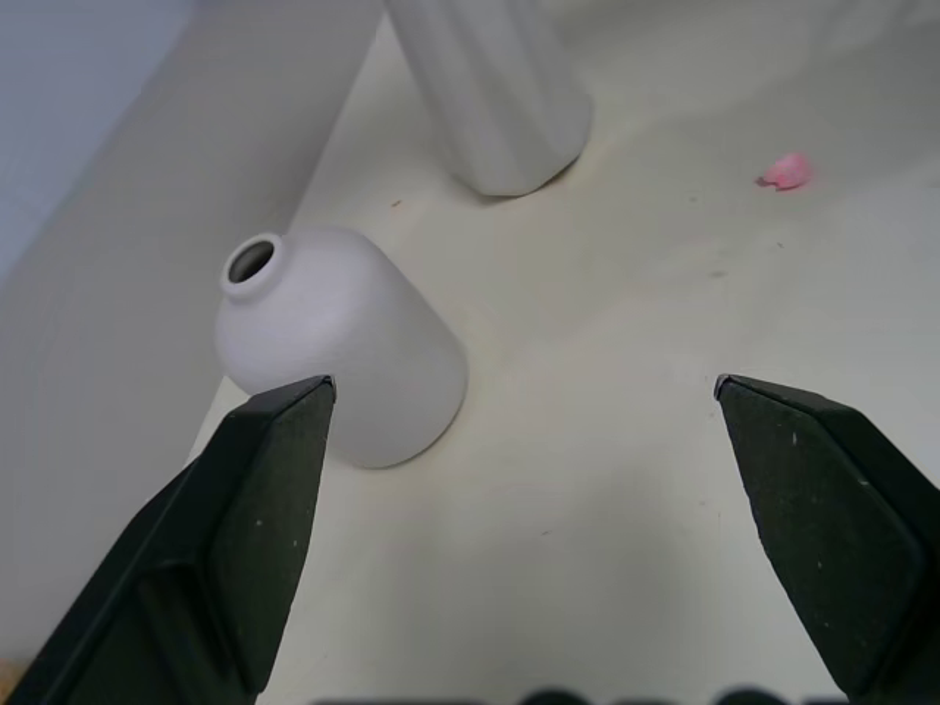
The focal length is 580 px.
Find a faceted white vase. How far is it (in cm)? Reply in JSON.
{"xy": [315, 304], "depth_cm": 19.1}
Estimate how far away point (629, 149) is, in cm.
28.6
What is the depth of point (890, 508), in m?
0.061
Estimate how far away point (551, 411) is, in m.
0.229
